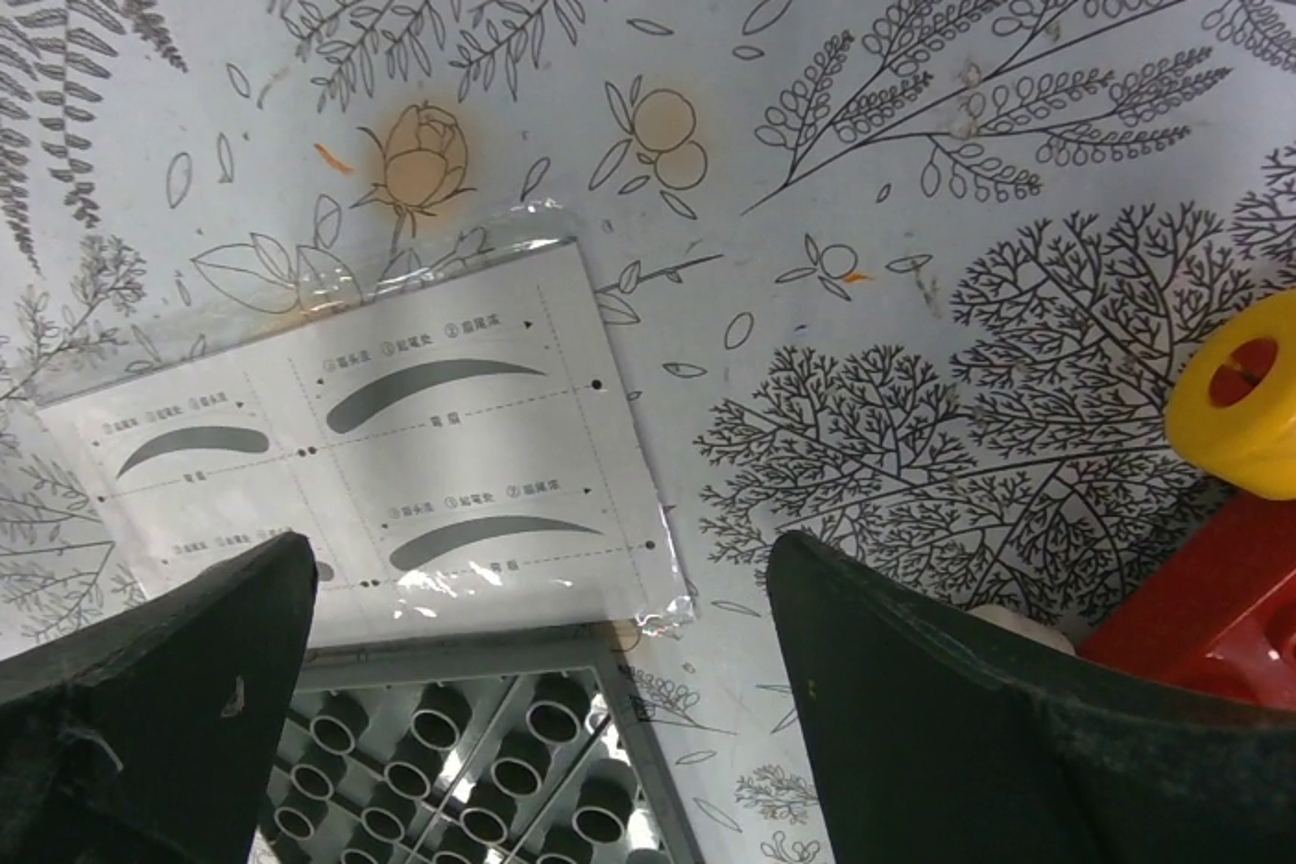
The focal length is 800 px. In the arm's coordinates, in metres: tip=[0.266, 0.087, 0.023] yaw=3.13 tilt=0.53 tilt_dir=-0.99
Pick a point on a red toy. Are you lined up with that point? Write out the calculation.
Red toy: pixel (1213, 632)
Going straight down, the gripper lands at: (570, 501)
Gap right in the picture ≈ 0.102 m
Gap up in the picture ≈ 0.009 m (measured parallel to the ground, though from here the point appears below the landing spot)
Picture right, in the arm's axes = (cos(yaw), sin(yaw)) = (cos(3.13), sin(3.13)) = (-1.000, 0.012)
Picture up, in the arm's axes = (-sin(yaw), cos(yaw)) = (-0.012, -1.000)
Move = gap right × picture right + gap up × picture up = 0.102 × (-1.000, 0.012) + 0.009 × (-0.012, -1.000) = (-0.102, -0.008) m
Target = tip + move = (0.266, 0.087) + (-0.102, -0.008) = (0.164, 0.079) m
Distance to move = √((-0.102)² + (-0.008)²) = 0.102 m
Lined up (within 0.02 m)? 0.102 ≥ 0.02, so no
